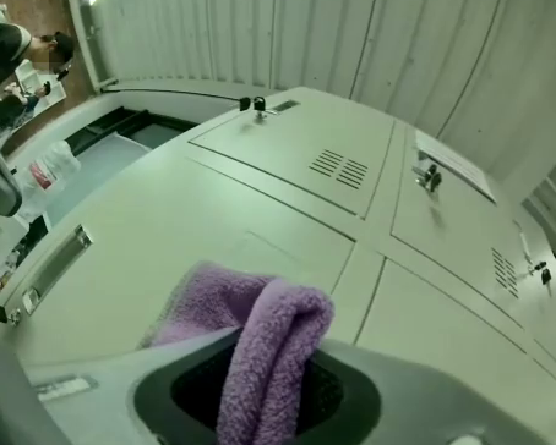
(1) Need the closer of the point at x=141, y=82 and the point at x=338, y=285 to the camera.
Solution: the point at x=338, y=285
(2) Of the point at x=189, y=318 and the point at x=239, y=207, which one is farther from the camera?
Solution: the point at x=239, y=207
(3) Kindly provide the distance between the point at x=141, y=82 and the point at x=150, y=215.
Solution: around 3592 mm
